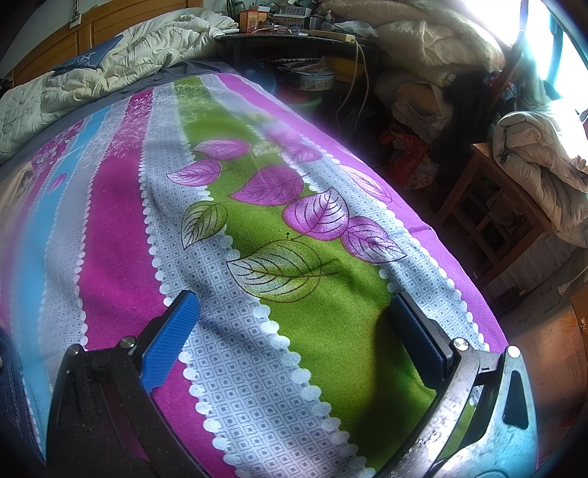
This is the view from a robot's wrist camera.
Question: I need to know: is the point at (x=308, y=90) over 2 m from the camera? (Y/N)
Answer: N

